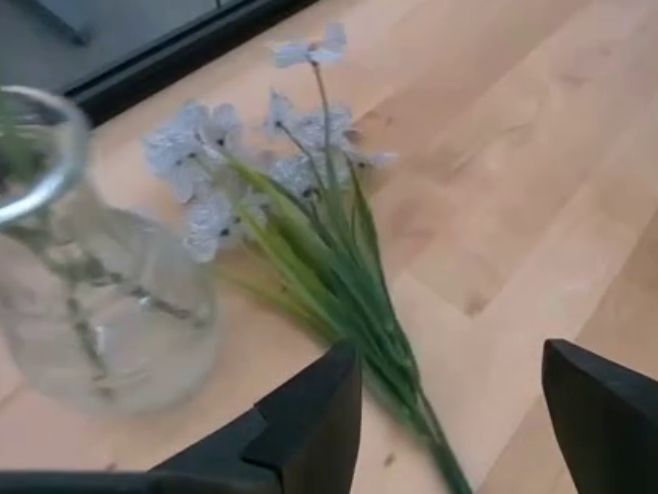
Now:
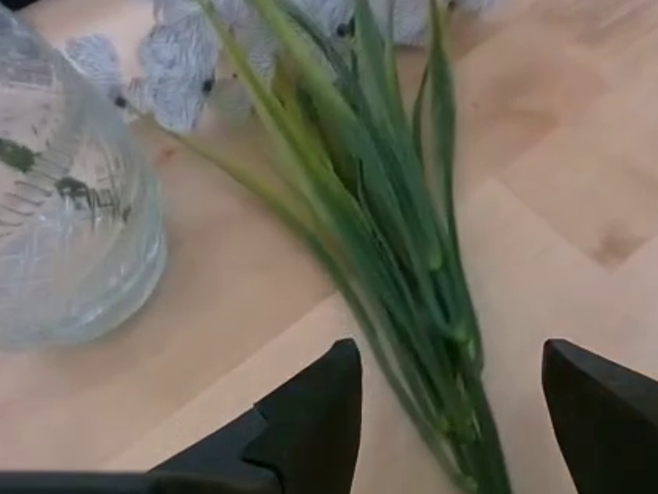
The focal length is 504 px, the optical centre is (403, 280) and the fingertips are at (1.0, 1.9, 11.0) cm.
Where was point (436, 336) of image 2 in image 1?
[396, 366]
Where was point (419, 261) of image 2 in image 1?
[380, 327]
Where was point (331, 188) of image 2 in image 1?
[317, 288]
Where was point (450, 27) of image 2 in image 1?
[363, 178]
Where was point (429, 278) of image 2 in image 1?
[387, 337]
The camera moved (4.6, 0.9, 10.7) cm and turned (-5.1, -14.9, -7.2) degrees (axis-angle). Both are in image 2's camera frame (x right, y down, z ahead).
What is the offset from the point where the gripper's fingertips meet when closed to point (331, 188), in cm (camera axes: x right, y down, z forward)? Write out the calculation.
Same point in image 1: (317, 288)
Lens distortion: small
Corrected for the turn = (317, 288) rotated by (5.1, 14.9, 7.2) degrees = (451, 241)
Disparity in x = 451 − 331 = 120 px
Pixels from centre = 451 − 403 = 48 px
Depth = (focal length × move right − pixels from centre × move ahead) ÷ disparity = (504 × 4.6 − 48 × 10.7) ÷ 120 = (2318.4 − 513.6) ÷ 120 = 1804.8 ÷ 120 = 15.0 cm
Right of the camera = (x − centre x) × depth ÷ focal length = (331 − 403) × 15.0 ÷ 504 = -2.1 cm
Down from the camera = (y − centre y) × depth ÷ focal length = (188 − 280) × 15.0 ÷ 504 = -2.7 cm
From the fingertips = (right, down, depth) − fingertips = (-2.1, -2.7, 15.0) − (1.0, 1.9, 11.0) = (-3.1, -4.6, 4.0) cm
Between the fingers? no
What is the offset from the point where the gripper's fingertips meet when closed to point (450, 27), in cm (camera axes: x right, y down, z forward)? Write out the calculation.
Same point in image 1: (363, 178)
Lens distortion: small
Corrected for the turn = (363, 178) rotated by (5.1, 14.9, 7.2) degrees = (512, 132)
Disparity in y = 132 − 27 = 105 px
Pixels from centre = 132 − 280 = -148 px
Depth = (focal length × move down − pixels from centre × move ahead) ÷ disparity = (504 × 0.9 − (-148) × 10.7) ÷ 105 = (453.6 − (-1583.6)) ÷ 105 = 2037.2 ÷ 105 = 19.4 cm
Right of the camera = (x − centre x) × depth ÷ focal length = (450 − 403) × 19.4 ÷ 504 = 1.8 cm
Down from the camera = (y − centre y) × depth ÷ focal length = (27 − 280) × 19.4 ÷ 504 = -9.7 cm
From the fingertips = (right, down, depth) − fingertips = (1.8, -9.7, 19.4) − (1.0, 1.9, 11.0) = (0.8, -11.6, 8.4) cm
Between the fingers? no
